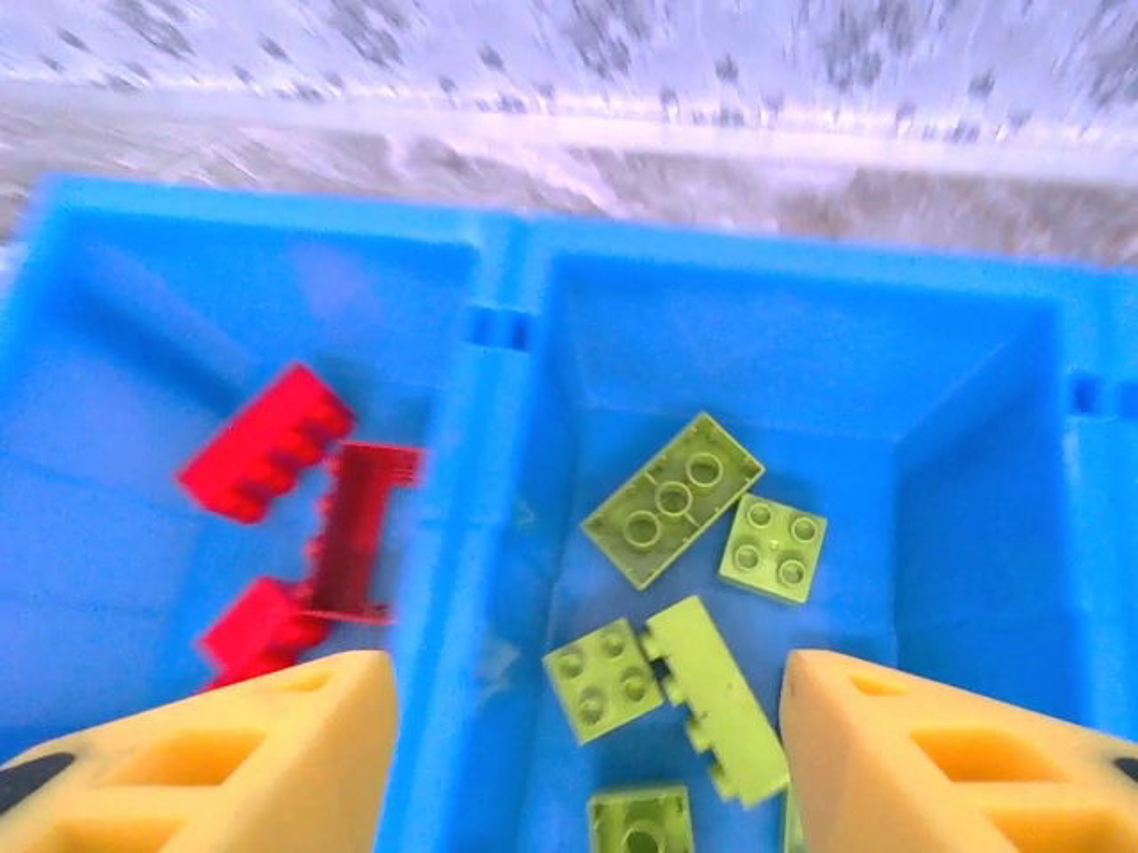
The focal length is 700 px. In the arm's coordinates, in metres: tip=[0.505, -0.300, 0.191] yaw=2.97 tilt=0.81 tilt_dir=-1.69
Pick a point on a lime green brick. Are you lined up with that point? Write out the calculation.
Lime green brick: at (633, 818)
Spot straight below the gripper: (612, 693)
Error right in the image ~ 0.006 m
Error up in the image ~ -0.037 m
Image right, in the arm's axes = (cos(yaw), sin(yaw)) = (cos(2.97), sin(2.97)) = (-0.985, 0.171)
Image up, in the arm's axes = (-sin(yaw), cos(yaw)) = (-0.171, -0.985)
Move = error right * image right + error up * image up = 0.006 * (-0.985, 0.171) + (-0.037) * (-0.171, -0.985) = (0.000, 0.037) m
Target = tip + move = (0.505, -0.300) + (0.000, 0.037) = (0.505, -0.263) m
Length of the move = sqrt(0.000**2 + 0.037**2) = 0.037 m
Lined up (within 0.02 m)? 0.037 >= 0.02, so no
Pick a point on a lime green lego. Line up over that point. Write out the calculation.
Lime green lego: at (673, 498)
Spot straight below the gripper: (612, 693)
Error right in the image ~ 0.024 m
Error up in the image ~ 0.069 m
Image right, in the arm's axes = (cos(yaw), sin(yaw)) = (cos(2.97), sin(2.97)) = (-0.985, 0.171)
Image up, in the arm's axes = (-sin(yaw), cos(yaw)) = (-0.171, -0.985)
Move = error right * image right + error up * image up = 0.024 * (-0.985, 0.171) + 0.069 * (-0.171, -0.985) = (-0.035, -0.064) m
Target = tip + move = (0.505, -0.300) + (-0.035, -0.064) = (0.470, -0.364) m
Length of the move = sqrt((-0.035)**2 + (-0.064)**2) = 0.073 m
Lined up before moving (within 0.02 m)? 0.073 >= 0.02, so no
